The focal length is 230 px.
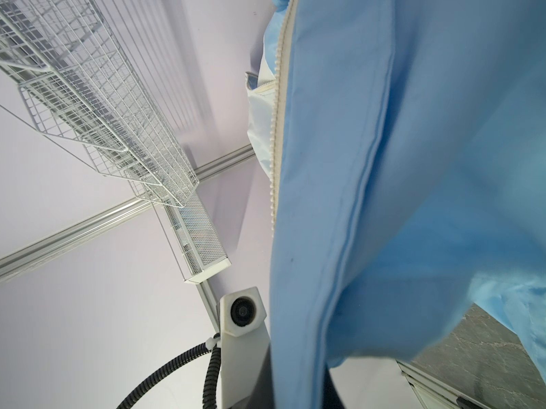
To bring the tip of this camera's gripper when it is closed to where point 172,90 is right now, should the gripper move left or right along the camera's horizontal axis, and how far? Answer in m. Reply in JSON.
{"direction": "left", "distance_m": 0.205}

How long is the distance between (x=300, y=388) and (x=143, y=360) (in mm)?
727

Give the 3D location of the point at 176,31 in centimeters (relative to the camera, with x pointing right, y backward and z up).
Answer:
(-15.6, -38.3, 26.6)

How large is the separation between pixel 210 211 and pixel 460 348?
0.657 metres

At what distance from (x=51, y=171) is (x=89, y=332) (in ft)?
1.286

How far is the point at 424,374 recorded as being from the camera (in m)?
0.524

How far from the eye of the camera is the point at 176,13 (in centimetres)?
36.1

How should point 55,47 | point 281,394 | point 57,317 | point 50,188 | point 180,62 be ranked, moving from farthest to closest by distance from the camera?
1. point 57,317
2. point 50,188
3. point 180,62
4. point 55,47
5. point 281,394

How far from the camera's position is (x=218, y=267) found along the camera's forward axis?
1.902 ft

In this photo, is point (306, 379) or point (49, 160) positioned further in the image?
point (49, 160)

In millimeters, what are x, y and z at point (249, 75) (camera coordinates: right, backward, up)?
(-44, -445, 237)

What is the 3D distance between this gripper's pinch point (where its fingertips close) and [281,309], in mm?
33

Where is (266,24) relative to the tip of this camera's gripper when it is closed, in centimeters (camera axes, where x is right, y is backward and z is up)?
(-2.0, -34.3, 37.7)

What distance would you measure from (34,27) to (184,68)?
0.297m

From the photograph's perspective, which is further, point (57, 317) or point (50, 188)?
point (57, 317)

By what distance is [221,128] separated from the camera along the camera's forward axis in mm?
632

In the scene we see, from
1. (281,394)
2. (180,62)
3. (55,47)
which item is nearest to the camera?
(281,394)

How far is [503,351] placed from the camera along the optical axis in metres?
0.287

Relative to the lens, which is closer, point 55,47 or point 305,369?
point 305,369

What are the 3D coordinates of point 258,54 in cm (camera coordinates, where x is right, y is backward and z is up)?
(-3.0, -49.1, 30.4)

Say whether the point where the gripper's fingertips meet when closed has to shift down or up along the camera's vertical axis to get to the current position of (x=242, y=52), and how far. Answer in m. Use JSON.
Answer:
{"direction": "up", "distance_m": 0.341}

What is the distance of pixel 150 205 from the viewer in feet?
2.370

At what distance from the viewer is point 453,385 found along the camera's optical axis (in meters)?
0.435

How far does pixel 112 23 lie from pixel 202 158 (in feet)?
1.270

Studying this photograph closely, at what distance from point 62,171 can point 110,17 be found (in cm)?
32.3

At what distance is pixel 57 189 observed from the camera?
1.782 ft

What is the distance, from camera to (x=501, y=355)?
0.958 feet
